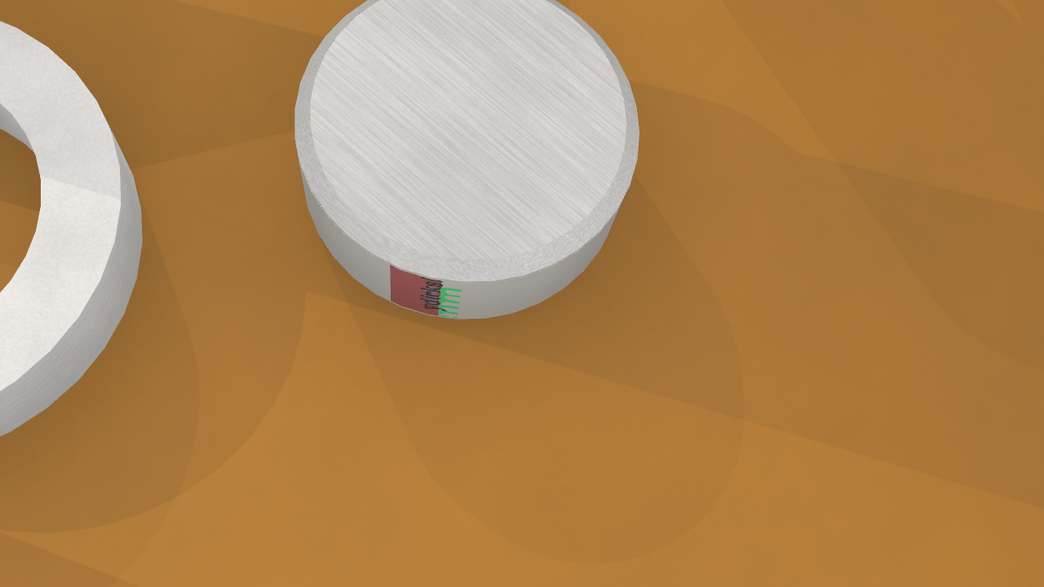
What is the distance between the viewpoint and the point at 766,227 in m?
0.31

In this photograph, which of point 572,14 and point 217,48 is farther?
point 217,48

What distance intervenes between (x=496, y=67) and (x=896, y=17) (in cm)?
13.6

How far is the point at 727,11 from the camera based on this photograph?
1.098ft

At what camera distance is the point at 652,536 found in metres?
0.28

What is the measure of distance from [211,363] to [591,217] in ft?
0.33

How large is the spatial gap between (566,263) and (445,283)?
0.03 metres

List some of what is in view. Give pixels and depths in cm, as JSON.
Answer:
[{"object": "can", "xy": [465, 150], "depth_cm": 27.1}]

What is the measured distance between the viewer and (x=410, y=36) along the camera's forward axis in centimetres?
28.0

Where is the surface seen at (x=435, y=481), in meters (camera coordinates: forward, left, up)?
(0.278, 0.021, -0.046)

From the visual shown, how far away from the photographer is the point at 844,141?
0.32 m

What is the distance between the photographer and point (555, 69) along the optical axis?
281 mm

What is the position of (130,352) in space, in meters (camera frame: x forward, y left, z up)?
(0.281, 0.098, -0.015)

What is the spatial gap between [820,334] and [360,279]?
123 millimetres

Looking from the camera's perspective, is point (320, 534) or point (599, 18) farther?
point (599, 18)

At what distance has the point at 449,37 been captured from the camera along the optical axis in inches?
11.07

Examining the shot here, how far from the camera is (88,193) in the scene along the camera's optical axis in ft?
0.88
